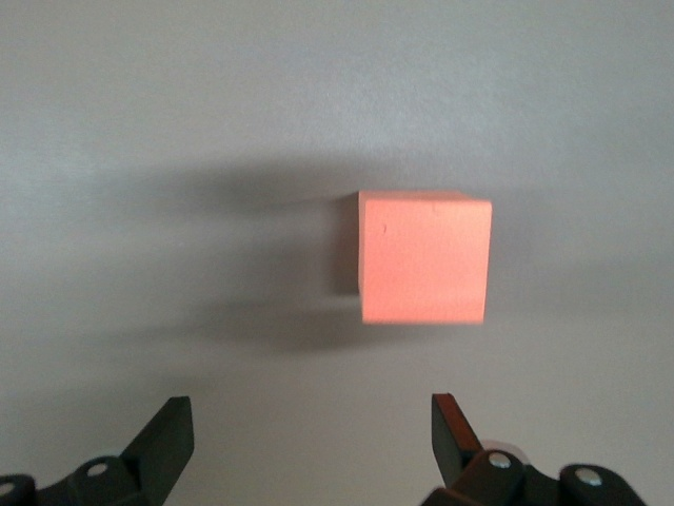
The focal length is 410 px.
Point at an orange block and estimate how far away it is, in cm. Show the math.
Location: (424, 239)
Edges: (359, 257), (488, 257)
Size in pixels = 488 − 359 = 129 px
Real size ≈ 6.3 cm
Distance from the camera = focal length × real size ÷ size in pixels = 410 × 6.3 ÷ 129 = 20.0 cm
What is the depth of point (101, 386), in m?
0.281
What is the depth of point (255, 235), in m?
0.257
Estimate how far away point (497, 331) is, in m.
0.271
